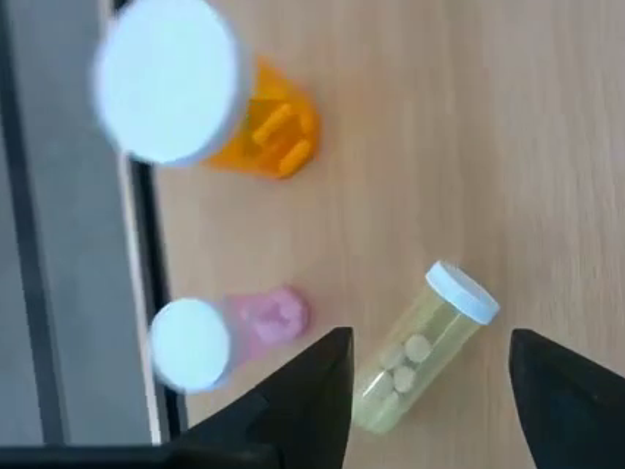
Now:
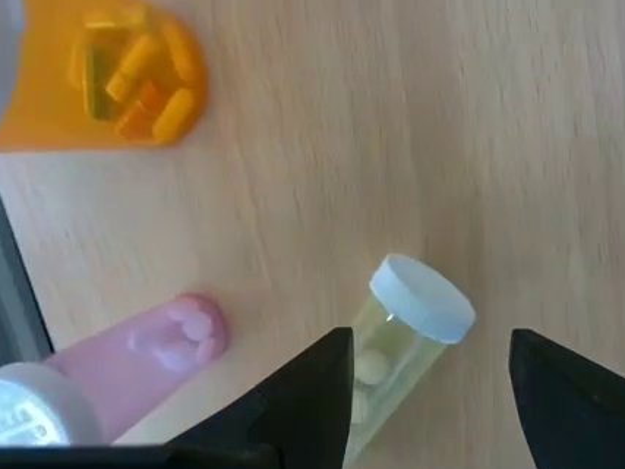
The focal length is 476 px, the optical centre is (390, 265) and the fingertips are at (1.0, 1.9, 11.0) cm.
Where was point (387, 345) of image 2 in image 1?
[430, 328]
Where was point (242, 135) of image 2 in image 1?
[338, 174]
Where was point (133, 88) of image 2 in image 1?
[271, 138]
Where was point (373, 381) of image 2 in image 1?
[417, 359]
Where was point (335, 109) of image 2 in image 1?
[409, 160]
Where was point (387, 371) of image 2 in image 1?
[428, 349]
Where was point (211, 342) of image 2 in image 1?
[298, 321]
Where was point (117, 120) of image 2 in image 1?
[257, 157]
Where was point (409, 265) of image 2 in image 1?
[452, 268]
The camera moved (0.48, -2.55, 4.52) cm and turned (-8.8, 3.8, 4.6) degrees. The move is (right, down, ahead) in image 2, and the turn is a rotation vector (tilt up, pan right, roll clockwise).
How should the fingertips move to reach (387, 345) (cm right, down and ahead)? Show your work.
Match in image 1: (430, 328)
Lens distortion: small
Corrected for the turn = (430, 328) rotated by (8.8, -3.8, -4.6) degrees = (400, 252)
Disparity in y = 252 - 345 = -93 px
Pixels from centre = 252 - 265 = -13 px
Depth = (focal length * move down - pixels from centre * move ahead) / disparity = (476 * (-2.55) - (-13) * 4.52) / (-93) = (-1213.8 - (-58.76)) / (-93) = -1155.04 / (-93) = 12.4 cm
Right of the camera = (x - centre x) * depth / focal length = (387 - 390) * 12.4 / 476 = -0.1 cm
Down from the camera = (y - centre y) * depth / focal length = (345 - 265) * 12.4 / 476 = 2.1 cm
From the fingertips = (right, down, depth) - fingertips = (-0.1, 2.1, 12.4) - (1.0, 1.9, 11.0) = (-1.1, 0.2, 1.4) cm
Is that point where the fingertips would close? maybe
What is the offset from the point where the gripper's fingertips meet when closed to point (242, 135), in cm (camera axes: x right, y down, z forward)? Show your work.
Match in image 1: (338, 174)
Lens distortion: small
Corrected for the turn = (338, 174) rotated by (8.8, -3.8, -4.6) degrees = (292, 100)
Disparity in x = 292 - 242 = 50 px
Pixels from centre = 292 - 390 = -98 px
Depth = (focal length * move right - pixels from centre * move ahead) / disparity = (476 * 0.48 - (-98) * 4.52) / 50 = (228.48 - (-442.96)) / 50 = 671.44 / 50 = 13.4 cm
Right of the camera = (x - centre x) * depth / focal length = (242 - 390) * 13.4 / 476 = -4.2 cm
Down from the camera = (y - centre y) * depth / focal length = (135 - 265) * 13.4 / 476 = -3.7 cm
From the fingertips = (right, down, depth) - fingertips = (-4.2, -3.7, 13.4) - (1.0, 1.9, 11.0) = (-5.2, -5.6, 2.4) cm
Is that point where the fingertips would close? no
